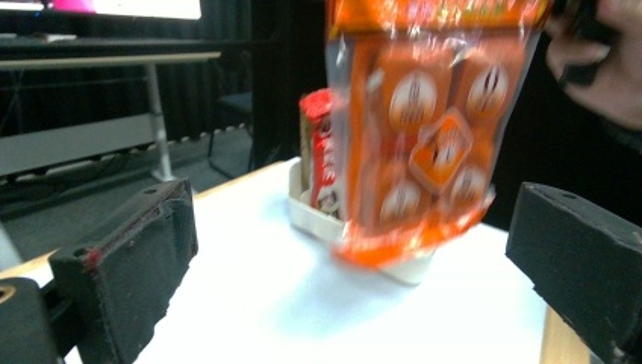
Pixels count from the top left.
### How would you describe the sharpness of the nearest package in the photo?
It is noticeably blurred, which is consistent with motion or imperfect focus.

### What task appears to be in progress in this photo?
Packaged goods appear to be in the process of being handled at a pale container on a table.

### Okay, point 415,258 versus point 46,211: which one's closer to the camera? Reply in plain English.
In the depth comparison of point 415,258 and point 46,211, the closer one is point 415,258.

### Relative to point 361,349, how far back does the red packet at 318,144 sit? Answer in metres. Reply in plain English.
With point 361,349 set to zero depth, the red packet at 318,144 sits at 0.103 m.

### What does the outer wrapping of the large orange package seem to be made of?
It seems to be made of thin, partly transparent plastic film.

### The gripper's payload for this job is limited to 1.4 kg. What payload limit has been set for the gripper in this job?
The payload limit has been set at 1.4 kg.

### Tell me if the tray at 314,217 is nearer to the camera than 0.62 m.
yes

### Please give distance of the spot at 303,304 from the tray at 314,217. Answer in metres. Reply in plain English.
Taking depth into account, the spot at 303,304 and the tray at 314,217 are 0.123 m apart.

